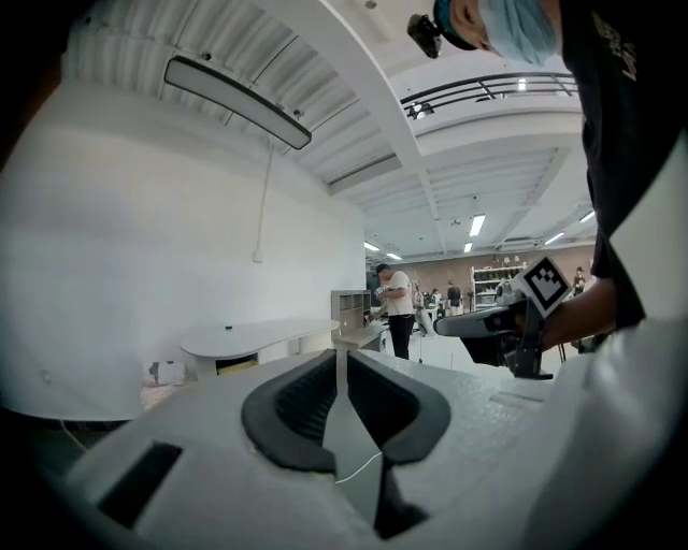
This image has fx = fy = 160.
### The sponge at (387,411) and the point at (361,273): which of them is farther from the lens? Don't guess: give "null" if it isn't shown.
null

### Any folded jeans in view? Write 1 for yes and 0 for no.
0

### Locate any table with one point. Don't guess: give "null" if it isn't shown.
(253,335)

### Guess how far the point at (311,159) is from the lens.
1.73 meters

